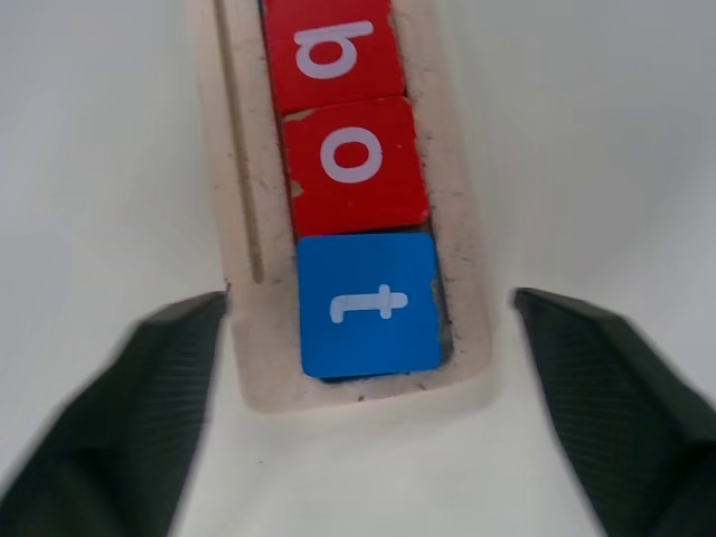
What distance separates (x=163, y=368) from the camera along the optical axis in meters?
0.069

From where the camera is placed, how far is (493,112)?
111mm

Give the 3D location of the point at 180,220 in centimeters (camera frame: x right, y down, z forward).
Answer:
(-4.5, -1.2, 11.7)

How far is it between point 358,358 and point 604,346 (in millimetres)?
46

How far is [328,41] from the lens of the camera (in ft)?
0.344

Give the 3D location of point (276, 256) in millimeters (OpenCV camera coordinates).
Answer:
(-17, -3, 103)

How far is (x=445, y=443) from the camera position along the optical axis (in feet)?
0.341

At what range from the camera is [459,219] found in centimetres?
10.3

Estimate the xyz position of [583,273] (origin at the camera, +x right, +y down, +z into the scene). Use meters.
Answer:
(0.055, 0.001, 0.104)

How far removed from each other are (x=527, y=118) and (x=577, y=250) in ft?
0.116

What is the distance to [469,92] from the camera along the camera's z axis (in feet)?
0.368

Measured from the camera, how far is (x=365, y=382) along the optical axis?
9.9cm

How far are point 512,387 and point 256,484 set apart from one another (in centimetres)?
6.5

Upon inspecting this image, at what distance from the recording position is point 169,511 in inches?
2.90

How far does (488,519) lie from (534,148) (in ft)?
0.295

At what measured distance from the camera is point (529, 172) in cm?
10.8

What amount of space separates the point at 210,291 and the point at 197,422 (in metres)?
0.038

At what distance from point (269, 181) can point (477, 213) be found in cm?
5.0
